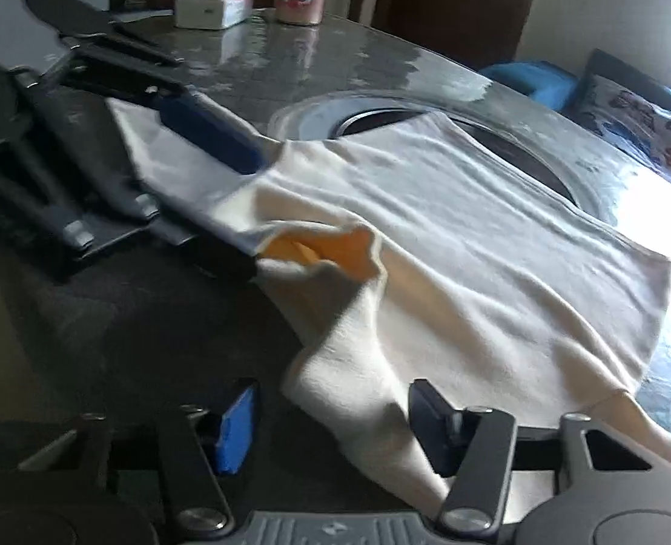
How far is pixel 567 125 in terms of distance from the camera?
1.833 ft

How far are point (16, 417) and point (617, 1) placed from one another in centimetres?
221.8

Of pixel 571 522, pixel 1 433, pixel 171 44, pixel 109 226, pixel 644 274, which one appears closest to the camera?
pixel 571 522

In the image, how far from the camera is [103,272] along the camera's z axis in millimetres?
214

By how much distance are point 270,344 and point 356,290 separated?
0.06m

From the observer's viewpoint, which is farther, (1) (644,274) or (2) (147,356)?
(1) (644,274)

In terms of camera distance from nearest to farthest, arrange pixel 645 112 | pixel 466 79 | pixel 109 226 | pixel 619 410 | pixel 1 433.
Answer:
pixel 109 226
pixel 1 433
pixel 619 410
pixel 466 79
pixel 645 112

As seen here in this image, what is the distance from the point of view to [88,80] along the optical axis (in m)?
0.15

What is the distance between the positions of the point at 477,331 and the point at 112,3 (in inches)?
179.73

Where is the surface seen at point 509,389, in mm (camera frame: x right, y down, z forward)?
(82, 55, 196)

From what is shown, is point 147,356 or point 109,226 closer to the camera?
point 109,226

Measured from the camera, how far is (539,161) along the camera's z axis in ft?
1.42

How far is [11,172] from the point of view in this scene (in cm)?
10.2

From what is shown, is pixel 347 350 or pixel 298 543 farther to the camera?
pixel 347 350

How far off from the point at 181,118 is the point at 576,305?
247 millimetres

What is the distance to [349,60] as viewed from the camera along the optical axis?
55.8 centimetres

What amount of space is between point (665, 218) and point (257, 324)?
0.47 metres

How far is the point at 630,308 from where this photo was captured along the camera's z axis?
261 millimetres

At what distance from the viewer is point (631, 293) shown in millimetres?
274

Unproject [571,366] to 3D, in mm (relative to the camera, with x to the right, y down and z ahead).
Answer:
(124, 49, 211)

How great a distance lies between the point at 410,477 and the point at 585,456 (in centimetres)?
7.4

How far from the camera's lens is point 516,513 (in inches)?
5.39

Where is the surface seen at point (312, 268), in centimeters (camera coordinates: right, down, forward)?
(-0.9, -0.2, 17.1)
